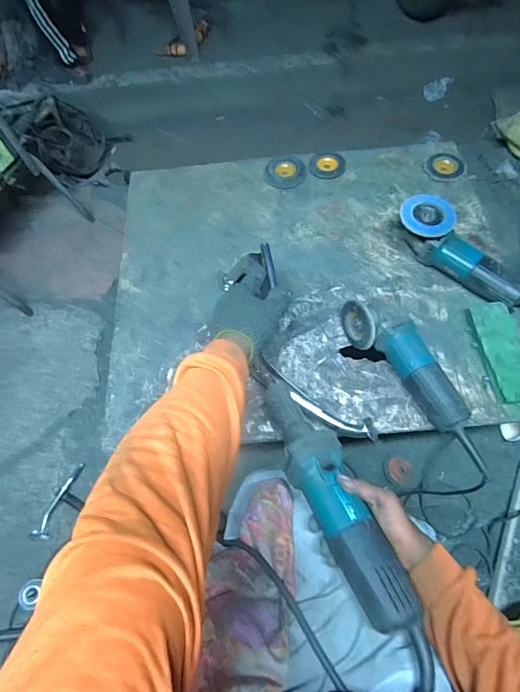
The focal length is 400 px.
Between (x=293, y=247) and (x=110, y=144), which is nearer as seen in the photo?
(x=293, y=247)

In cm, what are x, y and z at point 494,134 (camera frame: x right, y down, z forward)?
(78.3, -70.5, 133.6)

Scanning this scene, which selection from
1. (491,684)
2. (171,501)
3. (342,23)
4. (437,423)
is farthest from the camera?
(342,23)

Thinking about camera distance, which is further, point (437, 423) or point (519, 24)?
point (519, 24)

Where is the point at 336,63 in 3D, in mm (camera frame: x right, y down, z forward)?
(344, -1273, 1801)

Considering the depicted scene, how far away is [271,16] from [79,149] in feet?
4.028

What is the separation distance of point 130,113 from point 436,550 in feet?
6.528

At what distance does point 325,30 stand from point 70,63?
1247 millimetres

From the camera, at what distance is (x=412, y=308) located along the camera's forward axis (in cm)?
76.0

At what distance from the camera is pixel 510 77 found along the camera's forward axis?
1729mm

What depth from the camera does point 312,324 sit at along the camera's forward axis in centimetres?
76.0

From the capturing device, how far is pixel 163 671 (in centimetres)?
20.6

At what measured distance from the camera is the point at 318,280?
0.792 m

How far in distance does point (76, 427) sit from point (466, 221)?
109.4 cm

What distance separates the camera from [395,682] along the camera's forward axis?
408 mm

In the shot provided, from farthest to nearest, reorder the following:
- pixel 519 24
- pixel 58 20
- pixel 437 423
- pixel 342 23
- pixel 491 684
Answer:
pixel 342 23
pixel 519 24
pixel 58 20
pixel 437 423
pixel 491 684

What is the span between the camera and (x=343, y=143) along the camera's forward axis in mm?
1681

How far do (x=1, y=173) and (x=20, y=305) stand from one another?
37.4cm

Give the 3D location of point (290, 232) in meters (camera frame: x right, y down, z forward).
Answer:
(0.064, -0.242, 0.849)

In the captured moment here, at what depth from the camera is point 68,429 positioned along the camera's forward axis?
1.107 metres

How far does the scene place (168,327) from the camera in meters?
0.765

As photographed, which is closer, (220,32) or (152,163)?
(152,163)

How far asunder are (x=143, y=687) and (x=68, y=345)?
1.124 m
